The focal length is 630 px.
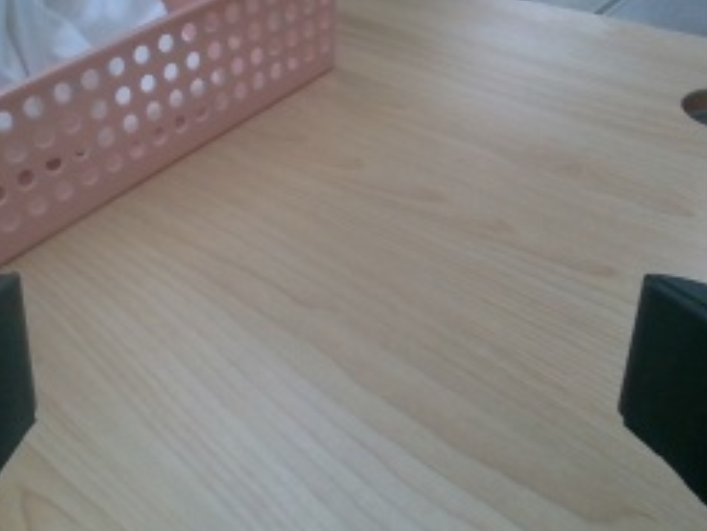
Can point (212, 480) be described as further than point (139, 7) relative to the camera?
No

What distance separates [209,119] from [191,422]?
18.7 centimetres

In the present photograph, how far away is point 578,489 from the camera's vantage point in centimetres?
21.0

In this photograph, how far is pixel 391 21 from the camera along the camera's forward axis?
47.0 cm

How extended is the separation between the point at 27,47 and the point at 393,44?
0.822ft

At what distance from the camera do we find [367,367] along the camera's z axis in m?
0.243

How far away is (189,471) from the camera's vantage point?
8.34 inches

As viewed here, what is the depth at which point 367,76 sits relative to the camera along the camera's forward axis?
41.0cm

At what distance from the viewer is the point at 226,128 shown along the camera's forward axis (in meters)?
0.361

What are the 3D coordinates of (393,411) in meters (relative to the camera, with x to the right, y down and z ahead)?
(0.014, 0.052, 0.230)

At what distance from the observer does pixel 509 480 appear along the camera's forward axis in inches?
8.35

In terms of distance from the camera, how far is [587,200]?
1.035ft

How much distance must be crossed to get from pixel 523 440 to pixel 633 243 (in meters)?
0.118

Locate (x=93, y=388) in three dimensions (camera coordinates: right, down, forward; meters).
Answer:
(-0.102, 0.048, 0.235)

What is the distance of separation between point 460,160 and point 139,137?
0.552 feet

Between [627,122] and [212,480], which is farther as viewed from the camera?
[627,122]

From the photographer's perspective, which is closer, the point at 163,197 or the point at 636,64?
the point at 163,197

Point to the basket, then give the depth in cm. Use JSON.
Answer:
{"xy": [139, 96], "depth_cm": 29.9}
